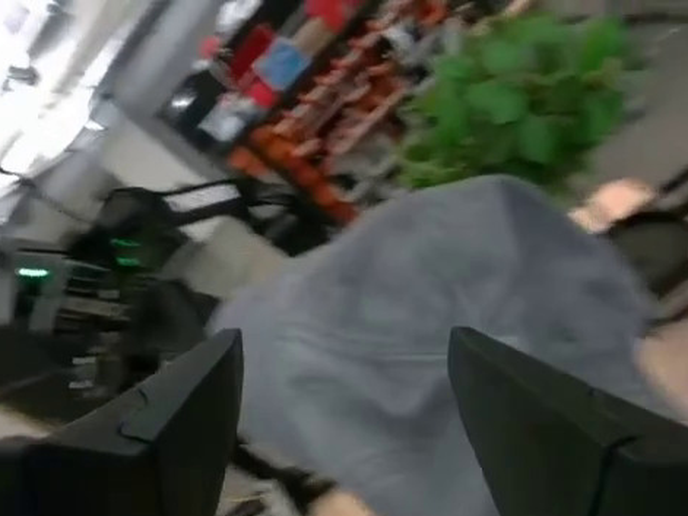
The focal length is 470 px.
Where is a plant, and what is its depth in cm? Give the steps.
Position in the image: (520, 107)
Opposite edges: (414, 98), (625, 107)
Size in the image = sqrt((625 - 414)**2 + (107 - 98)**2) = 211 px
Real size ~ 18.4 cm
Distance = focal length * real size / size in the image = 470 * 18.4 / 211 = 41.0 cm
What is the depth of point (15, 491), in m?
0.035
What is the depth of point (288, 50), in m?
1.990
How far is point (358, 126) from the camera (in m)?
2.205
